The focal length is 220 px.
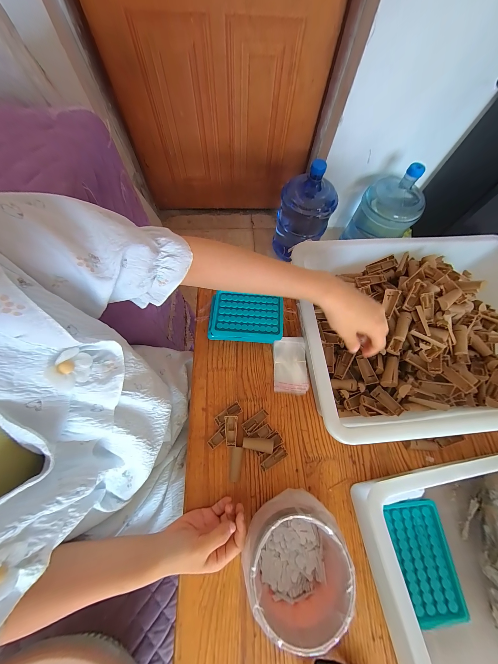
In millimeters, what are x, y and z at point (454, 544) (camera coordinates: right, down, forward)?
(312, 323, 328)

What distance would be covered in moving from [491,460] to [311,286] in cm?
31.6

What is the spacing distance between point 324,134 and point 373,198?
363 millimetres

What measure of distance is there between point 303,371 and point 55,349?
35.9 centimetres

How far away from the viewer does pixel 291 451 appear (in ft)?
1.216

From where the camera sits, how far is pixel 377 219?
0.921 meters

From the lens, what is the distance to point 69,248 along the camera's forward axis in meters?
0.187

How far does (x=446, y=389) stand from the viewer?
1.102 feet

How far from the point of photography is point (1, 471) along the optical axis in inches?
7.43

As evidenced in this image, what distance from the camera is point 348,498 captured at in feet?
1.130

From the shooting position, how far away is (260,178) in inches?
42.14

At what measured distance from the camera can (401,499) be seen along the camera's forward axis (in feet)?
1.058

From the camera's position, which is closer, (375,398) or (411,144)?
(375,398)

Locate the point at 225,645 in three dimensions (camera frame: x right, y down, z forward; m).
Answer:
(-0.031, 0.402, 0.277)

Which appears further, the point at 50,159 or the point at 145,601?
the point at 145,601

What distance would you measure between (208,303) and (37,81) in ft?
1.922

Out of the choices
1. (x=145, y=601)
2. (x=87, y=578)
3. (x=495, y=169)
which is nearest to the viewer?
(x=87, y=578)

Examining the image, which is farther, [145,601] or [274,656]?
[145,601]

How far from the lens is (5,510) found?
0.175 meters

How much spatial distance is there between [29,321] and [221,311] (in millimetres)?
278

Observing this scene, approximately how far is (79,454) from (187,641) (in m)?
0.281

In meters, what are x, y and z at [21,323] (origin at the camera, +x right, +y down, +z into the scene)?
(-0.175, -0.007, 0.166)

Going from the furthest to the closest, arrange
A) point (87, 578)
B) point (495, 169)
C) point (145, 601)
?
point (495, 169)
point (145, 601)
point (87, 578)
